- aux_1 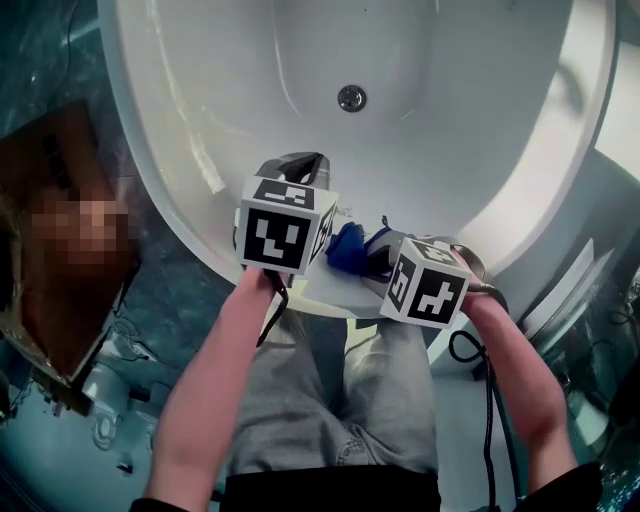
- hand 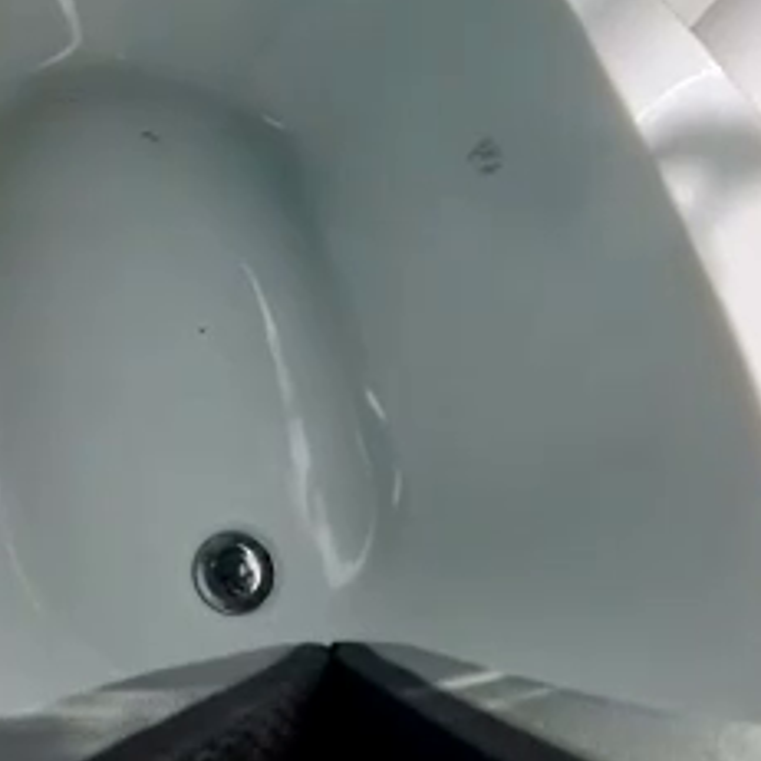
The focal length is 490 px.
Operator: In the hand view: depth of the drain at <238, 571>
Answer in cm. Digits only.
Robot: 39.8
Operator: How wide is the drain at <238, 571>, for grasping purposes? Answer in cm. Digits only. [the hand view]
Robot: 6.8
